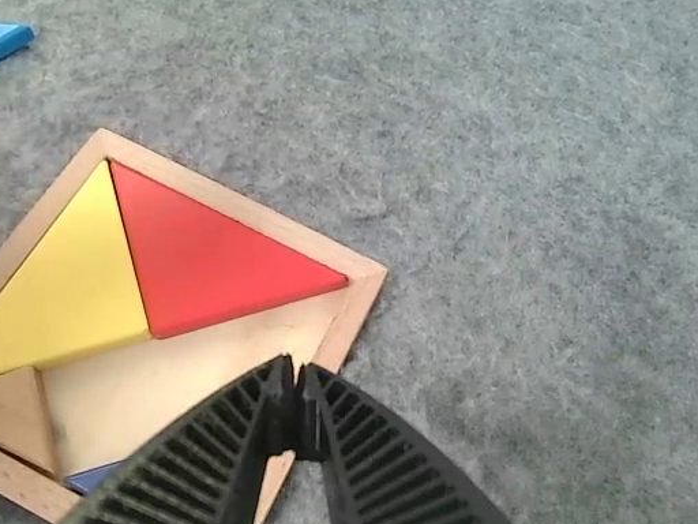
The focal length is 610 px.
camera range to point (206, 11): 268 millimeters
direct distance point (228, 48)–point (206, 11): 22 millimeters
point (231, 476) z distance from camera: 94 millimeters
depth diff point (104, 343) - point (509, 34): -82 millimeters
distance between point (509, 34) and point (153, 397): 216 millimeters
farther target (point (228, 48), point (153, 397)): point (228, 48)
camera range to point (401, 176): 246 millimeters
